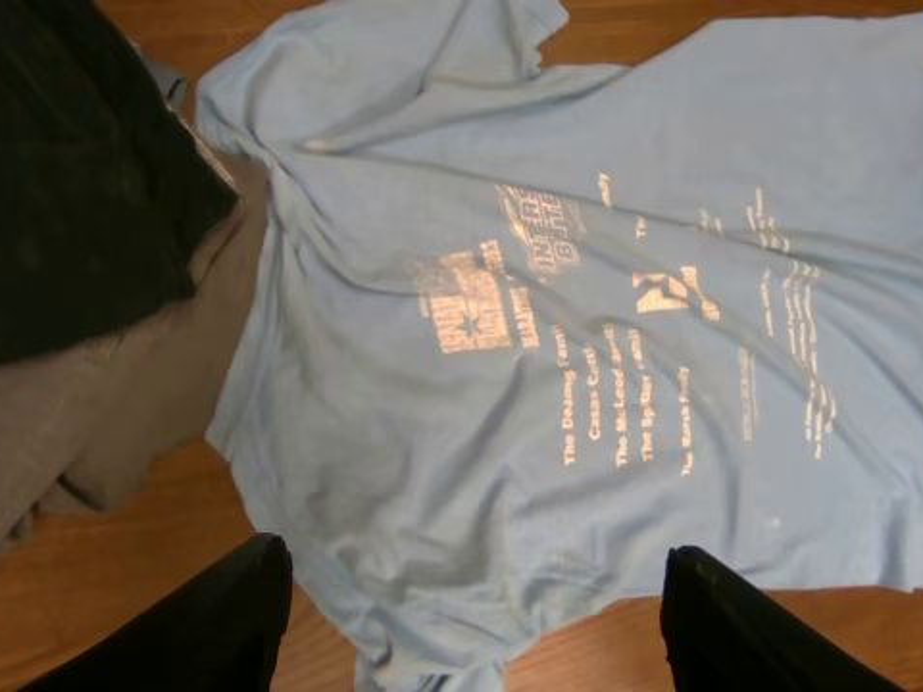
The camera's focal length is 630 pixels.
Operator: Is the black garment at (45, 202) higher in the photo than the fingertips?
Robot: Yes.
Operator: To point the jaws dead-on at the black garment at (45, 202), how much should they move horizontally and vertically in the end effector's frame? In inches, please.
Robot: 7.3in left and 0.5in up.
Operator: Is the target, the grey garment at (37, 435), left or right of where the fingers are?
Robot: That's left.
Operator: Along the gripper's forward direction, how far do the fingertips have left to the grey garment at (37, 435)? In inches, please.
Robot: The grey garment at (37, 435): 7.2in.
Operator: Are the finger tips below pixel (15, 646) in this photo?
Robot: No.
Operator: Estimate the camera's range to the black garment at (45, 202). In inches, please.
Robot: The depth is 10.4in.
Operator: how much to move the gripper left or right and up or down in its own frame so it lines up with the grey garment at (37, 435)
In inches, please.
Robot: Go 8.6in left and 3.9in down.
